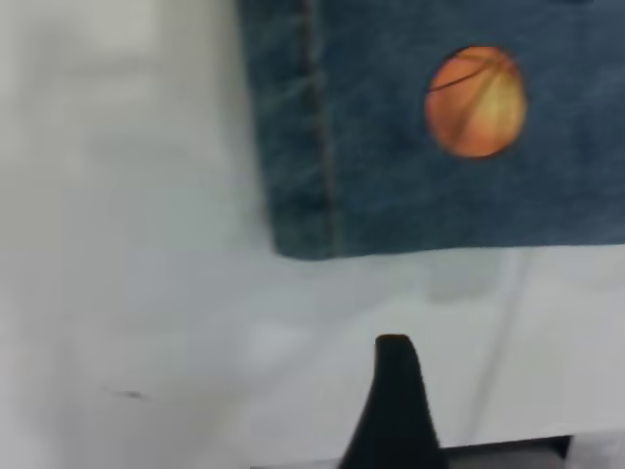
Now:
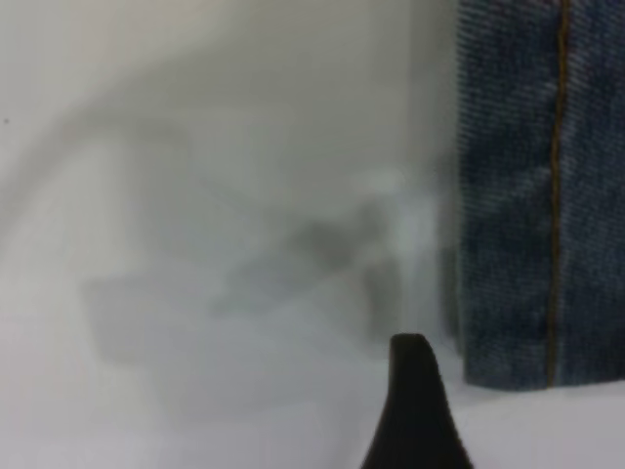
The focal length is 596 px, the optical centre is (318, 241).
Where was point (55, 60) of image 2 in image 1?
out of view
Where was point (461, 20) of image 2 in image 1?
out of view
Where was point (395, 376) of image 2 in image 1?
on the gripper
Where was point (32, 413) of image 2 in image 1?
out of view
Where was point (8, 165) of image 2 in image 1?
out of view
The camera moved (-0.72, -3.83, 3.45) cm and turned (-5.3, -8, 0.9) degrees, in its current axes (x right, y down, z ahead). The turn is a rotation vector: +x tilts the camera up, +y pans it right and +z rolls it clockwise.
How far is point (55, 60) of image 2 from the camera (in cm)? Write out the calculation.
Same point in image 1: out of view, so can't triangulate
Estimated depth ≈ 13.6 cm
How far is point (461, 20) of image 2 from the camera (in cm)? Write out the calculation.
Same point in image 1: out of view, so can't triangulate
Estimated depth ≈ 12.7 cm
